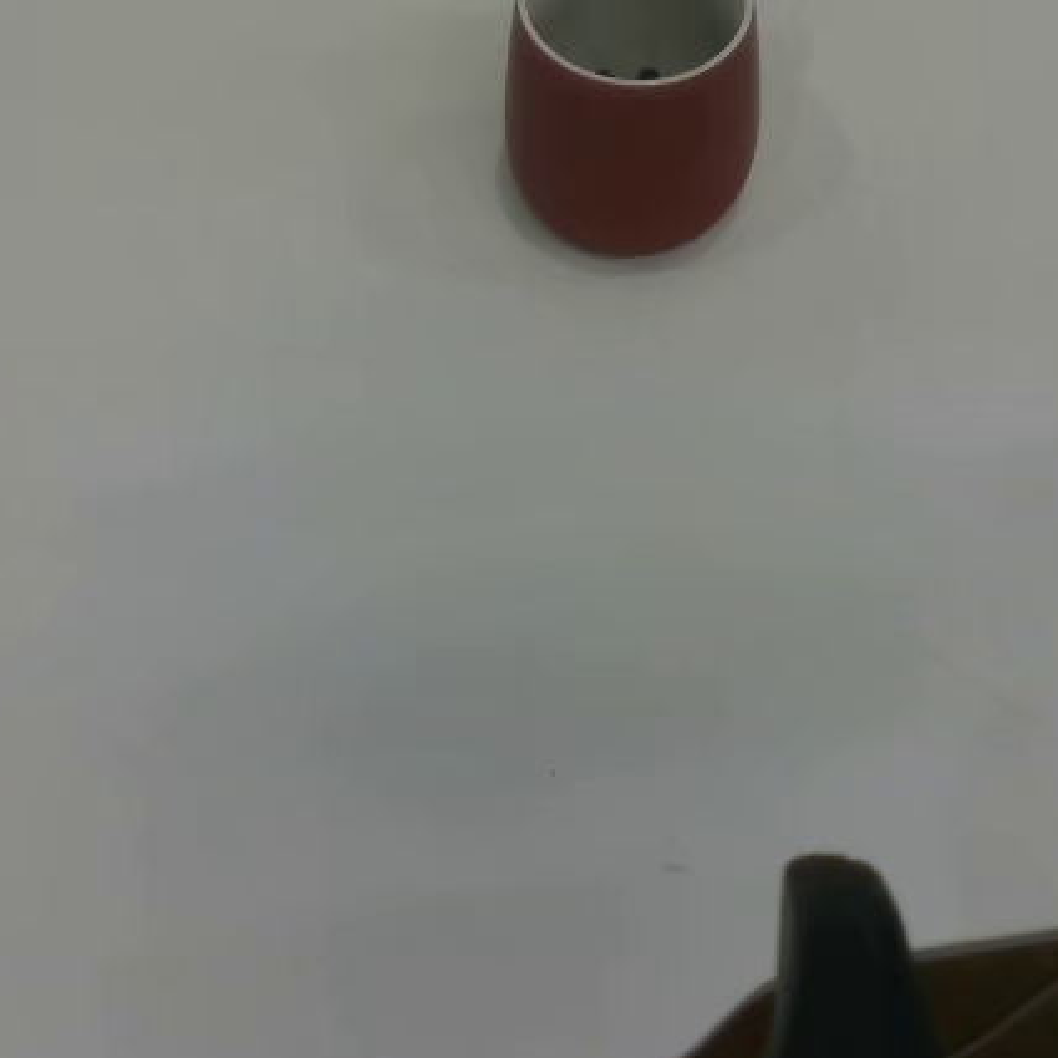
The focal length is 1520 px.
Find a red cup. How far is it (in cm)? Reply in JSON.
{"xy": [628, 115], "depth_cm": 49.6}
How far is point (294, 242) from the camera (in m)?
0.556
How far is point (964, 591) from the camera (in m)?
0.499
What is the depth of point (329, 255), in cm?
55.4
